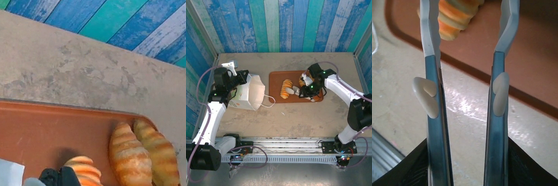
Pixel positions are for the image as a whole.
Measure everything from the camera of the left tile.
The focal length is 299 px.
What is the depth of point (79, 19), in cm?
67.1
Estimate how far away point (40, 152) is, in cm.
43.4
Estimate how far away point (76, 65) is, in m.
0.605
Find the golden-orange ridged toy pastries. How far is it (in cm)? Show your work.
Pixel: (130, 160)
Edge pixels: (115, 175), (148, 157)
Size in pixels = √((148 - 115)² + (175 - 157)²) = 38 px
True size ≈ 6.2 cm
Depth = focal length × true size / size in pixels = 299 × 6.2 / 38 = 48.8 cm
